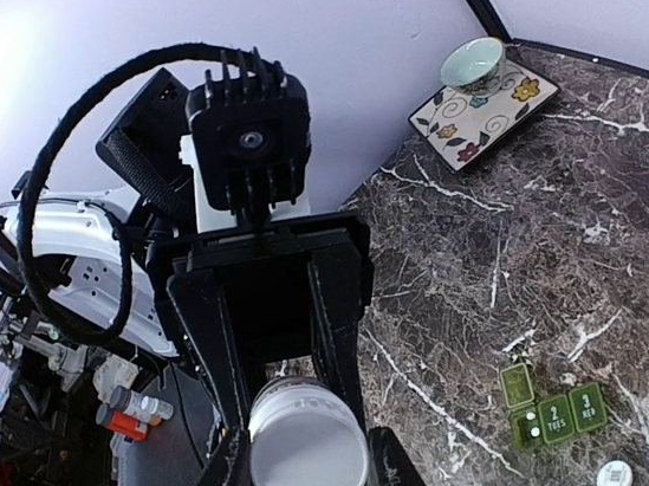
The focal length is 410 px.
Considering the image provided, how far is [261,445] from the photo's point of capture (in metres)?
0.09

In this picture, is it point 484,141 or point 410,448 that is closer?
point 410,448

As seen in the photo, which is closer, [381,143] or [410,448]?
[410,448]

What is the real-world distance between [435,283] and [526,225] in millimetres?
134

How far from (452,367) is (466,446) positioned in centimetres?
9.1

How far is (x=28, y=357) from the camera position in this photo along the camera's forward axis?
2.79 m

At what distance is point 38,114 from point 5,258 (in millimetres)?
327

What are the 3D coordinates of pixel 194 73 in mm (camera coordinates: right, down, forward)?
(-206, -270, 586)

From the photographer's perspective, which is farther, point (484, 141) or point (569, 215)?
point (484, 141)

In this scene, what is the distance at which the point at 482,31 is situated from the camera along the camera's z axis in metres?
0.69

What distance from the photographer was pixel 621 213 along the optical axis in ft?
1.17

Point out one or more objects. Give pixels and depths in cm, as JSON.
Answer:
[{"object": "pale green bowl", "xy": [474, 64], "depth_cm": 57.8}, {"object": "ribbed white cap", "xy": [614, 478], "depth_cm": 20.7}, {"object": "organizer", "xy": [550, 410], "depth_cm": 29.3}]

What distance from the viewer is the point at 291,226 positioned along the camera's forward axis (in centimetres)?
17.8

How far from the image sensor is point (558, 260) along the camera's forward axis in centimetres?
38.9

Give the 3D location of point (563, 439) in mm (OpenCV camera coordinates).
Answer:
(213, 172, 287)

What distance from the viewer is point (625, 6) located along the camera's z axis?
0.37 m

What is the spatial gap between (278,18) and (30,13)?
40.6 centimetres

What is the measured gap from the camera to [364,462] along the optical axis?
8.6 cm
